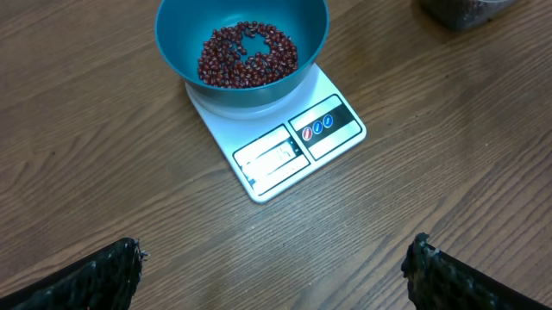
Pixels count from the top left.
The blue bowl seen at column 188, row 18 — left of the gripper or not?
Yep.
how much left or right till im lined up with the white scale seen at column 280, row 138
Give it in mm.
4 right
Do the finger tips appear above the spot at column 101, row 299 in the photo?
Yep.
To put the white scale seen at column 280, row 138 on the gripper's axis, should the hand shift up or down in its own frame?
down
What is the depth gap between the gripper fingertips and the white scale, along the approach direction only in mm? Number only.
218
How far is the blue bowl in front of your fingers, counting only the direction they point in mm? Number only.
267
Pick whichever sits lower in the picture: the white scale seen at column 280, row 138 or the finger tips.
The finger tips.
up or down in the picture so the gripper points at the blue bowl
up
